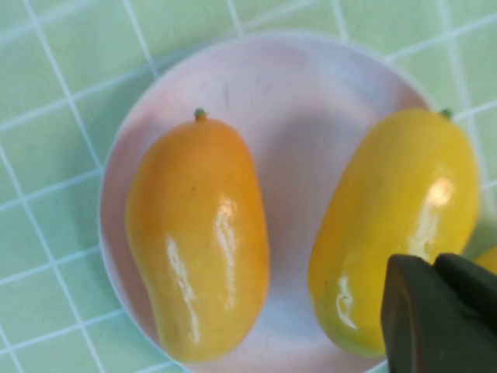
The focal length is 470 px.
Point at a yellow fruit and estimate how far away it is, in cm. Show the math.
Location: (396, 210)
Opposite edges: (330, 338), (454, 124)
Apparent size = √((454 - 330)² + (338 - 124)²) = 247 px
Physical size ≈ 10.7 cm
Distance = focal length × physical size / apparent size = 470 × 10.7 / 247 = 20.4 cm
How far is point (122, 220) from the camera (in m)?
0.25
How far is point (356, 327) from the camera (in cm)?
20.4
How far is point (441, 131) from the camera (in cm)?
19.0
